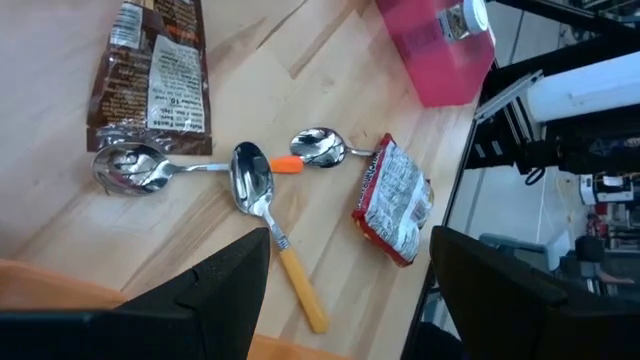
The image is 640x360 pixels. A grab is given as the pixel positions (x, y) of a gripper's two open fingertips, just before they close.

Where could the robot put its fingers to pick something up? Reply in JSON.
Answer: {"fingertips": [[220, 205], [273, 169]]}

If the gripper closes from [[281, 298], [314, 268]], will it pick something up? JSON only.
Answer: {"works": true}

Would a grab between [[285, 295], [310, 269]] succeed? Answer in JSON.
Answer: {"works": true}

